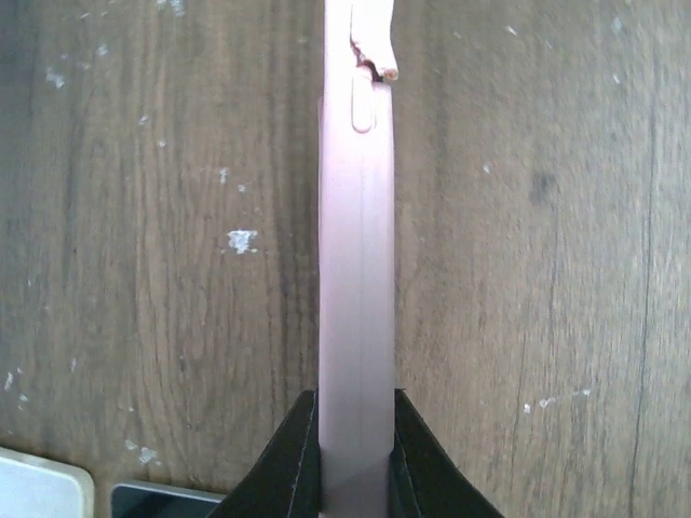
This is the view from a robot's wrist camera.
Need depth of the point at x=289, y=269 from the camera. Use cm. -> That's 25.0 centimeters.
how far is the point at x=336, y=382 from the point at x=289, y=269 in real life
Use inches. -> Close to 7.2 inches.
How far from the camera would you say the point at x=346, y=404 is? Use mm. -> About 71 millimeters from the camera.
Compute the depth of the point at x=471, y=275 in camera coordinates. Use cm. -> Somewhere near 21.8 centimeters.
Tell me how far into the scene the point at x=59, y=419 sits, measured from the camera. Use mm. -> I'd say 310 millimeters.
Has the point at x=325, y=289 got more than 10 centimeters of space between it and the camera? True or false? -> False
